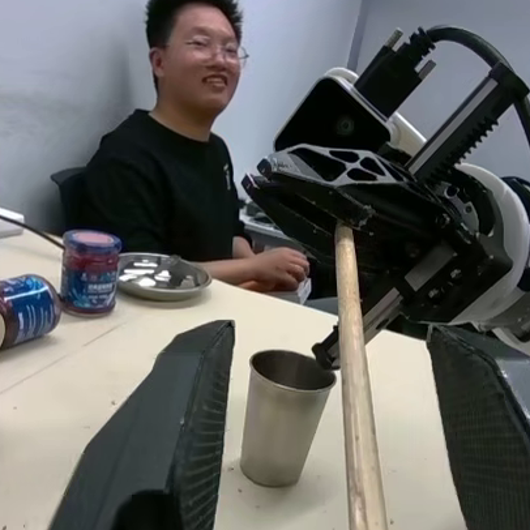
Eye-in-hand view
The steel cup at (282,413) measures 4.9 cm across.
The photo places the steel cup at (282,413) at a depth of 34.6 cm.
